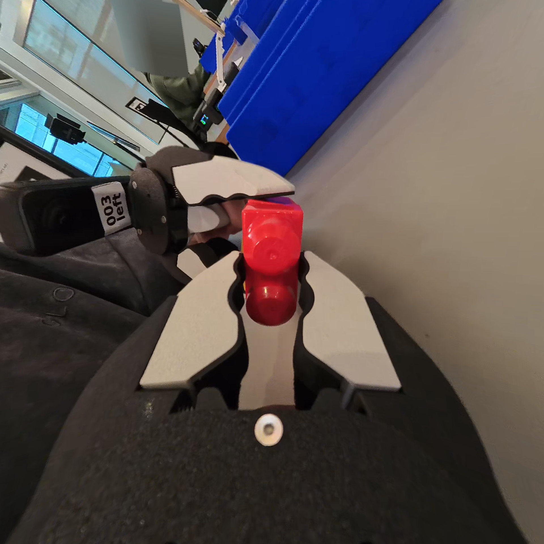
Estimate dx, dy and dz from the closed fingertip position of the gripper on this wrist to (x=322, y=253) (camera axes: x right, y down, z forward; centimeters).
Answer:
(5.1, -0.9, 8.5)

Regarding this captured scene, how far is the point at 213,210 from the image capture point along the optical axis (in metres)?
0.201

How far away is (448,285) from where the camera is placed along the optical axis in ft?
0.464

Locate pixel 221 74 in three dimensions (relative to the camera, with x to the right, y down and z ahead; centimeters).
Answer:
(-22.5, -87.4, 101.1)

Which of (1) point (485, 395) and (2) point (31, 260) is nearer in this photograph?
(1) point (485, 395)

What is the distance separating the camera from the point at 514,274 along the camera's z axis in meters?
0.122

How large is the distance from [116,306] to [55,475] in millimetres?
348

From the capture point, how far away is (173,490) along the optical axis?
41 millimetres

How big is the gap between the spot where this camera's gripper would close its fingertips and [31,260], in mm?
361

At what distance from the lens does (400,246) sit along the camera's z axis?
0.569 feet

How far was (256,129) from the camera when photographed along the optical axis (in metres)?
0.286

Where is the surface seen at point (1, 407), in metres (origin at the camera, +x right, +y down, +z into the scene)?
(-0.255, 0.128, 0.215)

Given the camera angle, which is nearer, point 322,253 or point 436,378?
point 436,378

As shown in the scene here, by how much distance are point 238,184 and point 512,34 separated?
0.811 feet

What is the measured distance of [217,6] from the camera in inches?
106.01

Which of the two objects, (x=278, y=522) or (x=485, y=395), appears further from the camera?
(x=485, y=395)

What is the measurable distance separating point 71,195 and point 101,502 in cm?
17.9

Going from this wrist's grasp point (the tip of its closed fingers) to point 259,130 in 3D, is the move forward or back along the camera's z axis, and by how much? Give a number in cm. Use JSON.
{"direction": "forward", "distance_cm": 14.5}

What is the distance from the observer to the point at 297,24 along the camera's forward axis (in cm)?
37.2

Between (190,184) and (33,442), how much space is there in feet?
0.924

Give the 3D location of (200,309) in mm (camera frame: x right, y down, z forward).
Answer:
(-27, 14, 86)

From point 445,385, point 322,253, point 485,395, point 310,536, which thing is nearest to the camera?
point 310,536

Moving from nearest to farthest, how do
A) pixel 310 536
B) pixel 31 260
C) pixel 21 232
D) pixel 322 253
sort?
pixel 310 536 → pixel 21 232 → pixel 322 253 → pixel 31 260

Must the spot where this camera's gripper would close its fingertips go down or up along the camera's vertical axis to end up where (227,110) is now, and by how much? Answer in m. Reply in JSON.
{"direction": "up", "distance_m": 0.299}

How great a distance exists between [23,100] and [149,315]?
511.1 centimetres

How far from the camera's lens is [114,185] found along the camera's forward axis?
18.5cm

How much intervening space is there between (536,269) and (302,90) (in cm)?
28.2
